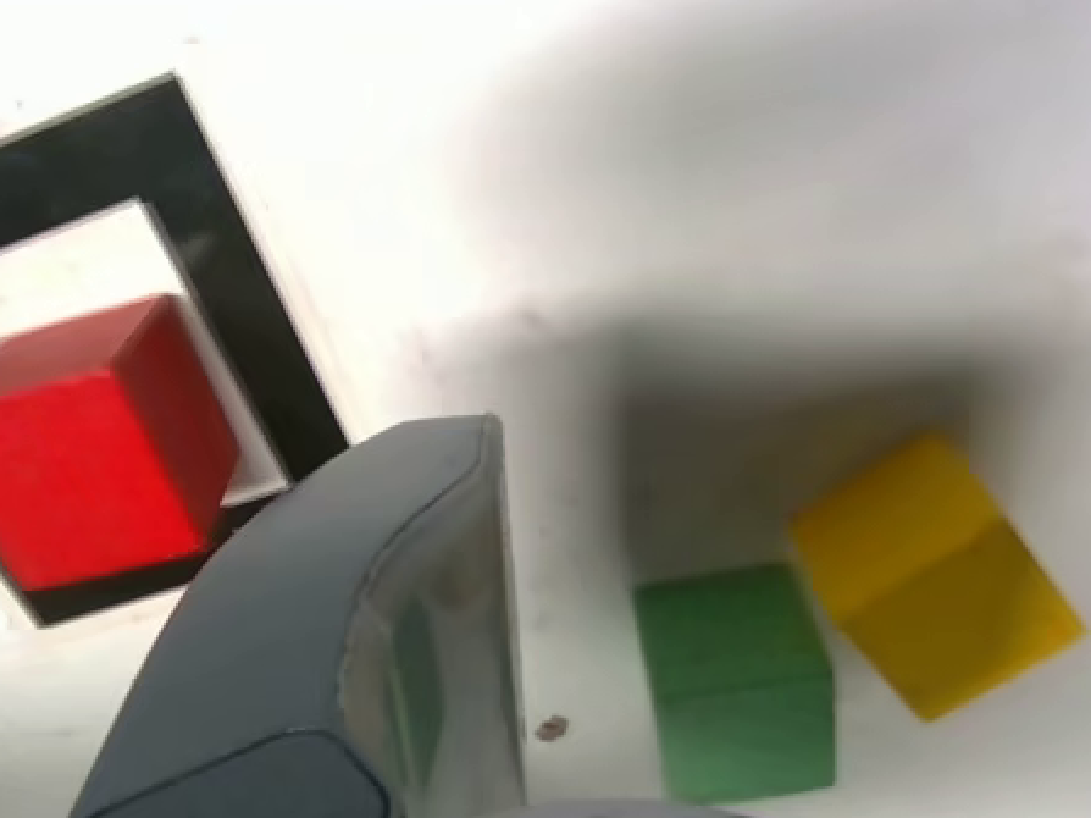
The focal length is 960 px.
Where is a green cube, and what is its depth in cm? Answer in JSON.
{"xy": [735, 658], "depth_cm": 21.6}
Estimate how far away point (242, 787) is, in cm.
7.1
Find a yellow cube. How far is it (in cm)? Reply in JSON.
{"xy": [916, 560], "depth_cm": 19.4}
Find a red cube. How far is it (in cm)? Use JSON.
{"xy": [86, 445], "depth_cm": 17.2}
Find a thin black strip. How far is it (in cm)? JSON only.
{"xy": [128, 147], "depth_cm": 18.3}
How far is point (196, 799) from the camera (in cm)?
7.1
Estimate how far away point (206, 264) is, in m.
0.196
